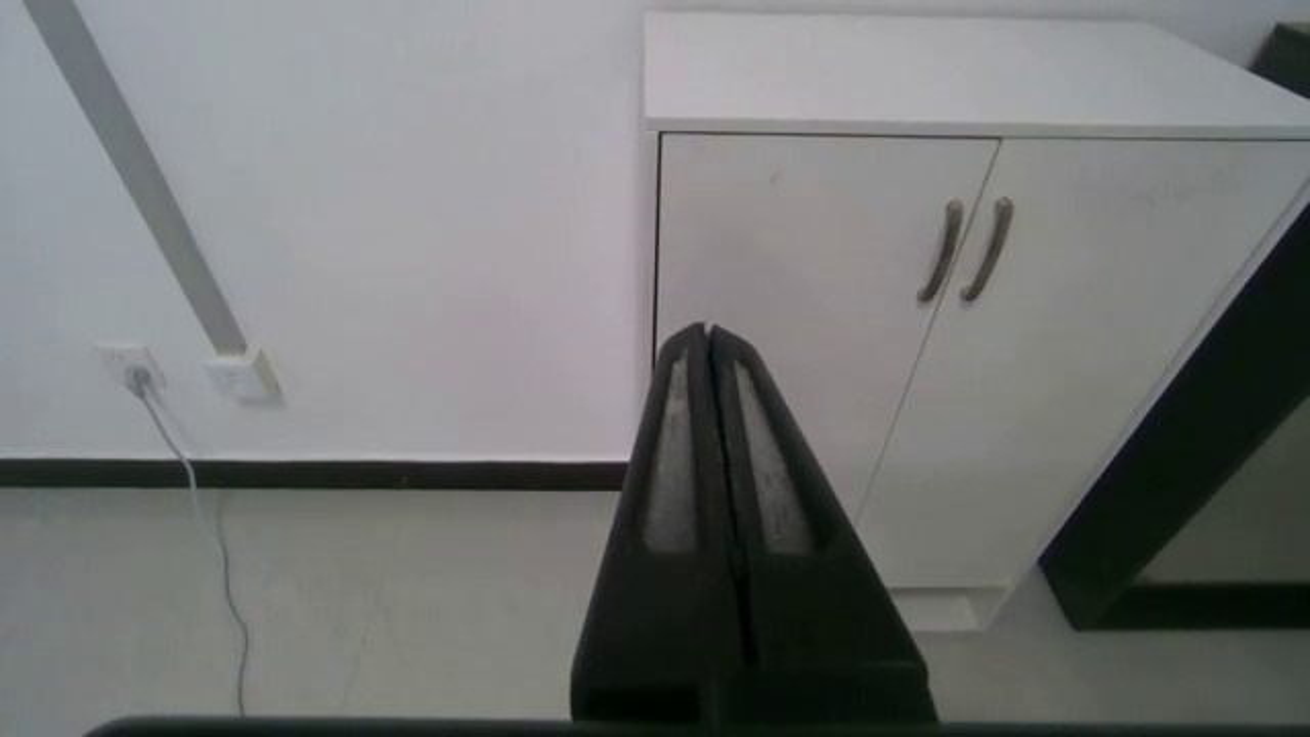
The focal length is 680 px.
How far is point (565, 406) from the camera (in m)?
1.021
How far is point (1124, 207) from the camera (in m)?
0.506
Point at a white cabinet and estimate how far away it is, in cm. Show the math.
Position in the image: (819, 328)
Endpoints: (656, 318), (1206, 327)
Apparent span = √((1206 − 656)² + (327 − 318)²) = 550 px
True span ≈ 48.4 cm
Depth = focal length × true span / apparent span = 680 × 48.4 / 550 = 59.8 cm
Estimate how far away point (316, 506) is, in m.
1.112
